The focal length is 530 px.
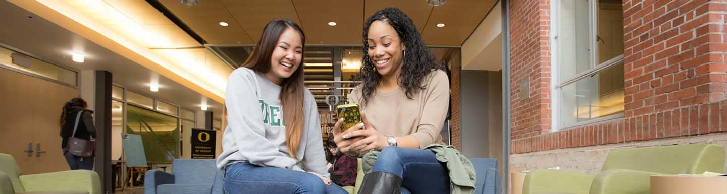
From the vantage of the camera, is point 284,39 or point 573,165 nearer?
point 284,39

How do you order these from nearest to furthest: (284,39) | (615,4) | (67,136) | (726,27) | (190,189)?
(284,39) → (726,27) → (190,189) → (615,4) → (67,136)

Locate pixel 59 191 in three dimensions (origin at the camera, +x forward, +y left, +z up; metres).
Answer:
(2.93, 1.69, -0.52)

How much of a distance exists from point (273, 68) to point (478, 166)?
2.23 meters

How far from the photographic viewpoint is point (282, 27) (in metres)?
1.86

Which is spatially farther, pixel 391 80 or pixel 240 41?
pixel 240 41

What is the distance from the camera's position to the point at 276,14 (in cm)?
730

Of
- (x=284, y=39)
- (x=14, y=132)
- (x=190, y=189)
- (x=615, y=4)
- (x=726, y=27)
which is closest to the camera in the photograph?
(x=284, y=39)

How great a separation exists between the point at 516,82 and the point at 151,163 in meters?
11.1

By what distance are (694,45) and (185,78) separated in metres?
10.3

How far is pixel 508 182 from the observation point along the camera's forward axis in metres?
6.78

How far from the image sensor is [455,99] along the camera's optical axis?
1005 centimetres

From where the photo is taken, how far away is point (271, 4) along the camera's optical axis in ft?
22.3

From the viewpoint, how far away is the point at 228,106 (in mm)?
1745

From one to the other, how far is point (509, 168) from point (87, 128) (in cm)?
504

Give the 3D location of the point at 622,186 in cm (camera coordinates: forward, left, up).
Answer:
(216, -106, -37)

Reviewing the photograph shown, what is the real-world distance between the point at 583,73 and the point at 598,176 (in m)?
2.92

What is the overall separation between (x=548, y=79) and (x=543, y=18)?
0.63 m

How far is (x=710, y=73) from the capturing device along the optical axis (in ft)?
9.19

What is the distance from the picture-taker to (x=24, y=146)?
818 cm

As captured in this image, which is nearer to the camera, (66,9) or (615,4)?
(615,4)

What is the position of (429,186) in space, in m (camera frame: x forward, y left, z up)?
(1.69, -0.21, -0.29)

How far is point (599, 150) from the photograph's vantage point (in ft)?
13.0
